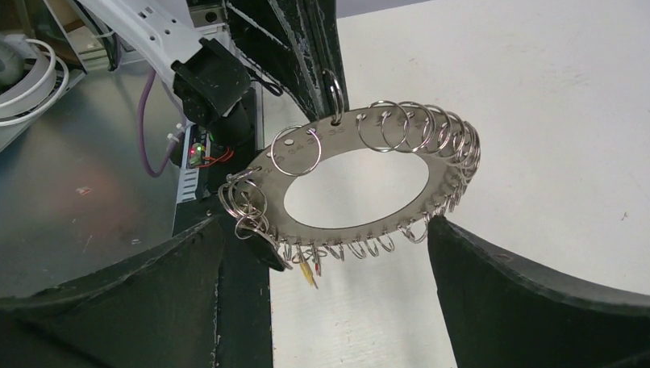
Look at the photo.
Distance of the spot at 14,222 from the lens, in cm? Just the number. 50.3
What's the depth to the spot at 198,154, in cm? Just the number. 51.8
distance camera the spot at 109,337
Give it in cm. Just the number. 7.2
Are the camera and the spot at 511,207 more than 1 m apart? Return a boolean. False
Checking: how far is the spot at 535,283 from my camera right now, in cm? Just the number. 7.8
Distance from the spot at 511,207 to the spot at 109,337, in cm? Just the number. 43.0
